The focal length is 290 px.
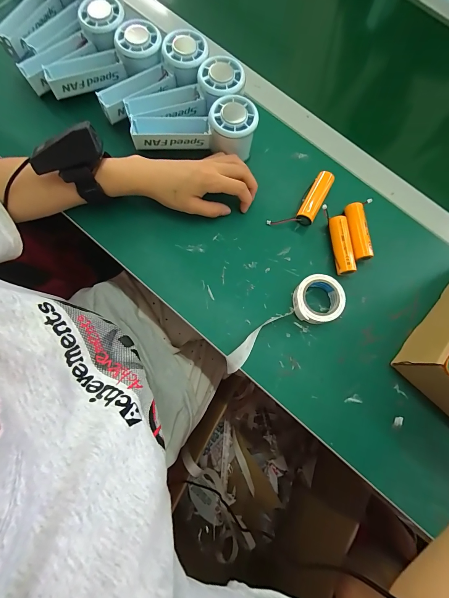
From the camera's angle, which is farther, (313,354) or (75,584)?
(313,354)

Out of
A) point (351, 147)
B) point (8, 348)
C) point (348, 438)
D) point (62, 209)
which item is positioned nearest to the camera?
point (8, 348)

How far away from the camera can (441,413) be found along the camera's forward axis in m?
0.328

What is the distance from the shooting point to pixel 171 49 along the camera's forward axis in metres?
0.354

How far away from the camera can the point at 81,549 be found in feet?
0.496

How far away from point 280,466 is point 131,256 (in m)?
0.706

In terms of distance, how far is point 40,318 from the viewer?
0.815ft

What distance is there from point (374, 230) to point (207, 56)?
29.5 centimetres

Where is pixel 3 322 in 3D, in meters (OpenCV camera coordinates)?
(-0.172, 0.018, 0.226)

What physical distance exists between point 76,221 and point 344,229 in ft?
1.086

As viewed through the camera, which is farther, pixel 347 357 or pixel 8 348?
pixel 347 357

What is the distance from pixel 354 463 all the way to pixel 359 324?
0.152m

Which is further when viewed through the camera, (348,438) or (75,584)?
(348,438)

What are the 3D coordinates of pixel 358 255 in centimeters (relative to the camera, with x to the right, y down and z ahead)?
(16.1, -5.2, 34.9)

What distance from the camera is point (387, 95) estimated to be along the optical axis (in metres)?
0.925

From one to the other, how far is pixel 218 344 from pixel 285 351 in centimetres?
7.9

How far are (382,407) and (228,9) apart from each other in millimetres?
1239

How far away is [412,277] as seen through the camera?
36.3 centimetres

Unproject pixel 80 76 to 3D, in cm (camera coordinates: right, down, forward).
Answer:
(-18.3, -28.3, 36.9)

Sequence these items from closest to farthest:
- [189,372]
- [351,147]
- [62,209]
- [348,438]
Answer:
[348,438]
[62,209]
[351,147]
[189,372]

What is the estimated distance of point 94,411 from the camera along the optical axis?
9.25 inches

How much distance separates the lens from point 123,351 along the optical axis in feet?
1.010

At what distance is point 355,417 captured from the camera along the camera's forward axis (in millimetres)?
325
